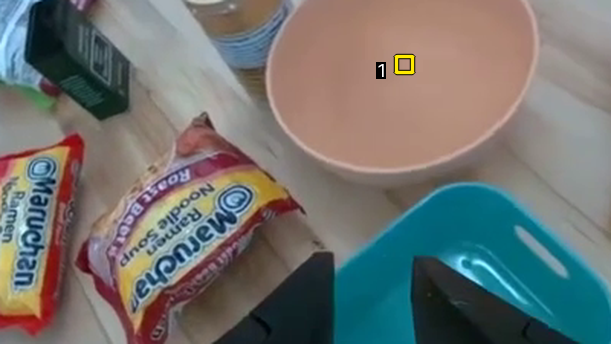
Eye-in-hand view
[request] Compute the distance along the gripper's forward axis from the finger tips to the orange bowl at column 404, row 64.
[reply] 25.0 cm
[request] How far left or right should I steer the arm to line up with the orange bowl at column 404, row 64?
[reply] Right 4.0 cm
